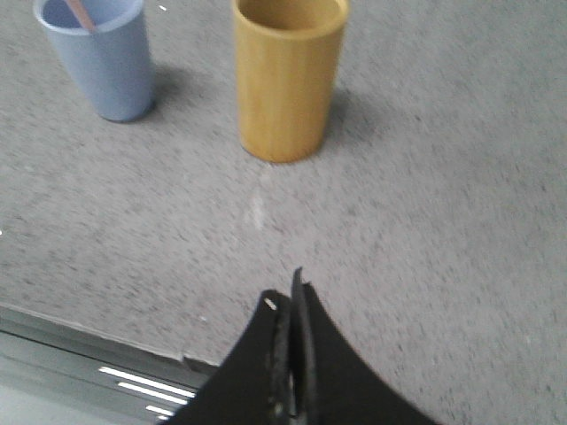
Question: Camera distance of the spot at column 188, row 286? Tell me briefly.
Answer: 31.8 centimetres.

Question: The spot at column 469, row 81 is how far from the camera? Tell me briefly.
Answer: Close to 46.0 centimetres.

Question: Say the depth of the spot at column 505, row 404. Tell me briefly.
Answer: Roughly 27.8 centimetres.

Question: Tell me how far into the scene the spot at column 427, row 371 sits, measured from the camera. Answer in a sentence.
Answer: It's 28.8 centimetres away.

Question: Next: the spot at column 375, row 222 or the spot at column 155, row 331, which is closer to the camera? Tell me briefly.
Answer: The spot at column 155, row 331, it seems.

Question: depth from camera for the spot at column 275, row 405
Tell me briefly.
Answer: Somewhere near 6.7 centimetres.

